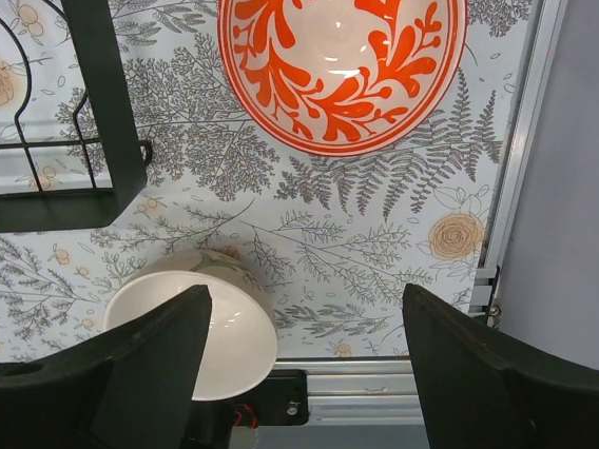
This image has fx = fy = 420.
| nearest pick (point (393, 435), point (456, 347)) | Point (456, 347). |
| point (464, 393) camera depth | 0.088 m. |
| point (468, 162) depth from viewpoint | 0.281 m. |
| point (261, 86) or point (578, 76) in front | Point (261, 86). |
